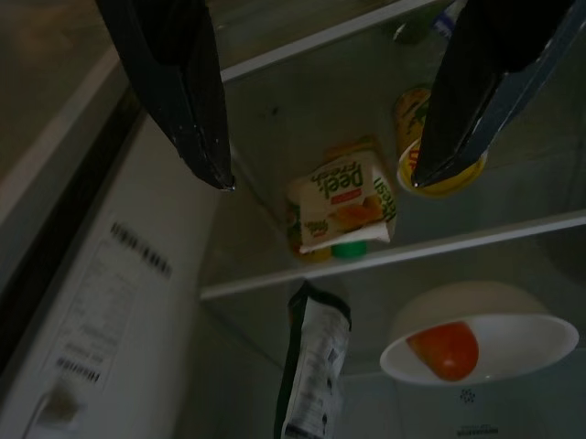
What's the depth of the point at column 516, row 337 in this frame? Answer in a sentence.
From the viewpoint of this photo, the point at column 516, row 337 is 0.355 metres away.

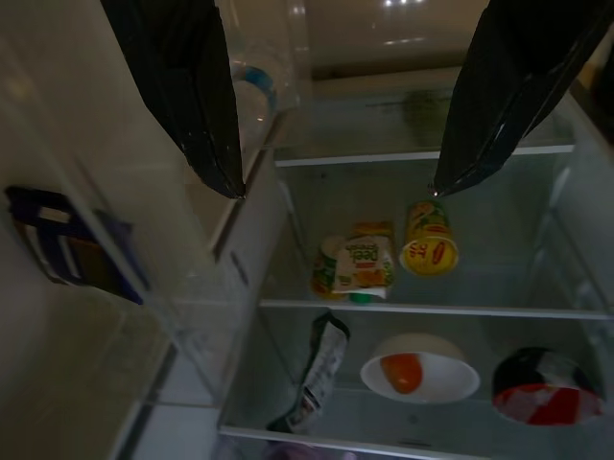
What's the depth of the point at column 537, row 107 in this frame? Answer in a sentence.
From the viewpoint of this photo, the point at column 537, row 107 is 0.072 metres away.

